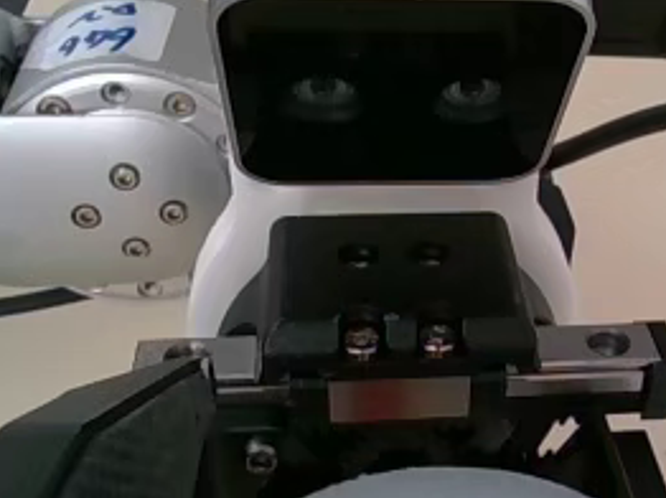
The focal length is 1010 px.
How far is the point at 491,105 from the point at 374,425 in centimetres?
4.6

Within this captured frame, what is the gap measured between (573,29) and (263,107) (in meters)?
0.038

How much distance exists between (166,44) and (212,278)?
0.203 feet

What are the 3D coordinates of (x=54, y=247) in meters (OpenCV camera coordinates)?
(-0.055, 0.000, 0.210)

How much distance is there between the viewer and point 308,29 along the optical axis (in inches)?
4.32

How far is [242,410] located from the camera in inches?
5.32

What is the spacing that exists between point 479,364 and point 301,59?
4.5cm

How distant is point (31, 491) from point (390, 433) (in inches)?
2.87

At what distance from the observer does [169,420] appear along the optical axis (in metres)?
0.092

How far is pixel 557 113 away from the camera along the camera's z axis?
4.95 inches

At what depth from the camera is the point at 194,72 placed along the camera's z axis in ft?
0.664

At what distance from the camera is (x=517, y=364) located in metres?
0.131

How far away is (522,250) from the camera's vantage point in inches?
5.94

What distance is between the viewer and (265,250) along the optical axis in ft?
0.511

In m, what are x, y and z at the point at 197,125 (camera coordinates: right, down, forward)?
(-0.026, -0.024, 0.201)

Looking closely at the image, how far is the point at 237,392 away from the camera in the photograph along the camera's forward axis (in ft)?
0.438

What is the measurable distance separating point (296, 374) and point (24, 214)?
0.311 ft

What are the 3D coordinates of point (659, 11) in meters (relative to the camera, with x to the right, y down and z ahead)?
(0.044, -0.032, 0.130)
